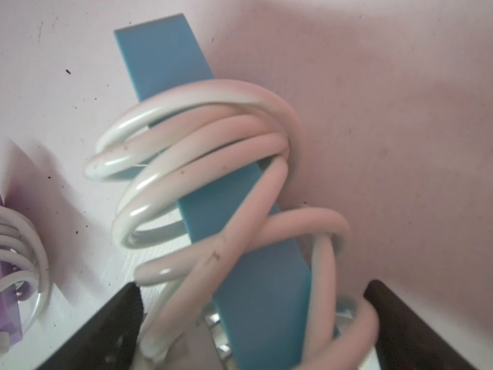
To aim at the flat blue plastic power strip at pixel 168,55, must I shift up or down in what my camera sees?
[1] up [2] down
=> 1
Please say if the flat blue plastic power strip at pixel 168,55 is on the left or right of the tool.
[1] right [2] left
=> 2
How far away does the flat blue plastic power strip at pixel 168,55 sit from the point where this was shot?
[1] 1052 millimetres [2] 102 millimetres [3] 484 millimetres [4] 223 millimetres
=> 2
